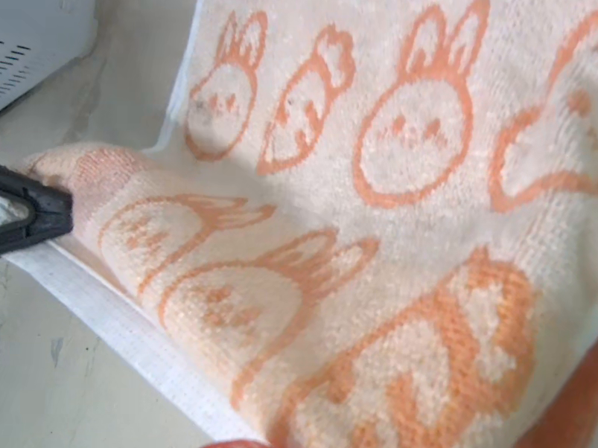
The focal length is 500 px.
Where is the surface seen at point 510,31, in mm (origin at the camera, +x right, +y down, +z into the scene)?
(60, -51, 139)

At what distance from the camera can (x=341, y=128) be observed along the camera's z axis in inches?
7.17

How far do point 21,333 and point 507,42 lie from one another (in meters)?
0.375

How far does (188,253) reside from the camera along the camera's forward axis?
0.176 meters

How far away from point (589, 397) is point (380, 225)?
0.076 meters

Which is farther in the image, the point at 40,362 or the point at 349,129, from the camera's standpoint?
the point at 40,362

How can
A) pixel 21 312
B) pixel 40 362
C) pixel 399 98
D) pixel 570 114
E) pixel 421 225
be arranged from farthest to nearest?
pixel 21 312
pixel 40 362
pixel 399 98
pixel 421 225
pixel 570 114

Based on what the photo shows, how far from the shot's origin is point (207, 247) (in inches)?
6.98

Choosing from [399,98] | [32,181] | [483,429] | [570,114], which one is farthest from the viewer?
[32,181]

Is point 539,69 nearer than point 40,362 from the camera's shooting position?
Yes

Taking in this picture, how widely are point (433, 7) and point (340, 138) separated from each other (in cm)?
5.0

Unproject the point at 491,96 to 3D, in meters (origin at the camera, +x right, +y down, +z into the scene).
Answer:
(0.055, -0.034, 0.138)

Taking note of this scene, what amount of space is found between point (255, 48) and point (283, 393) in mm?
160

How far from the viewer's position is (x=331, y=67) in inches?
7.64

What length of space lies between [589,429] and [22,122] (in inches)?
19.30

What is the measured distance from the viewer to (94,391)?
0.302 metres

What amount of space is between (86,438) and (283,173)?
194 mm

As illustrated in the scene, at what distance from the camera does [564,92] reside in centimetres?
11.9

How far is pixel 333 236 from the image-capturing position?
165 millimetres

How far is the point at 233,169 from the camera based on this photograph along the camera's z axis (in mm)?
224

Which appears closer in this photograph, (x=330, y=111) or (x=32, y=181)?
(x=330, y=111)

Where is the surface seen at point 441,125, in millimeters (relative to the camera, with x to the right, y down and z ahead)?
(43, -28, 149)

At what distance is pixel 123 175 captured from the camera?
23.0 cm
